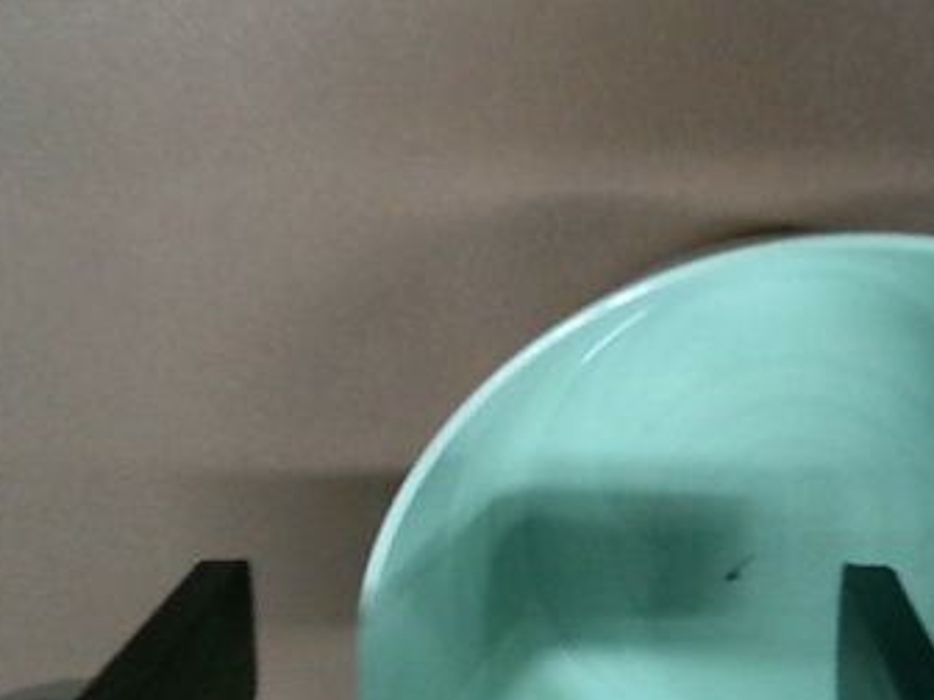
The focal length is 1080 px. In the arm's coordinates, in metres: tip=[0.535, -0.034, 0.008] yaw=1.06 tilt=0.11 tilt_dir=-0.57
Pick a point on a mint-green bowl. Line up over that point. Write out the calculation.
Mint-green bowl: pixel (599, 626)
Going straight down, the gripper lands at: (547, 606)
Error right in the picture ≈ 0.007 m
Error up in the picture ≈ -0.005 m
Picture right, in the arm's axes = (cos(yaw), sin(yaw)) = (cos(1.06), sin(1.06)) = (0.489, 0.872)
Picture up, in the arm's axes = (-sin(yaw), cos(yaw)) = (-0.872, 0.489)
Move = error right × picture right + error up × picture up = 0.007 × (0.489, 0.872) + (-0.005) × (-0.872, 0.489) = (0.008, 0.004) m
Goal = tip + move = (0.535, -0.034) + (0.008, 0.004) = (0.543, -0.030) m
Length of the move = √(0.008² + 0.004²) = 0.009 m
Lined up already (within 0.02 m)? 0.009 < 0.02, so yes
